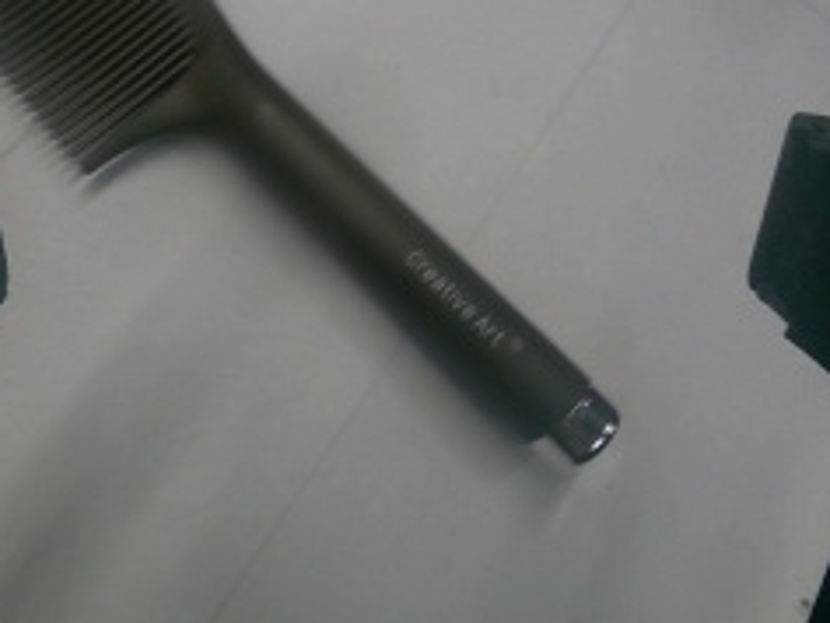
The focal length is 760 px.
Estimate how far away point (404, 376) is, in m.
0.165
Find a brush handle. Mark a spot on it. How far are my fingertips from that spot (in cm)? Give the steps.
Where the fingertips would meet: pixel (362, 177), depth ≈ 10.8 cm
Brush handle: pixel (429, 285), depth ≈ 15.4 cm
Forward = object depth - fingertip depth = 15.4 - 10.8 = 4.6 cm
Right of the fingertips ≈ 1.5 cm
Down from the fingertips ≈ 2.0 cm
Straight-line distance = sqrt(forward^2 + right^2 + down^2) = sqrt(4.6^2 + 1.5^2 + 2.0^2) = 5.2 cm
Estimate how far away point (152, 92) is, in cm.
16.4
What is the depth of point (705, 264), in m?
0.190
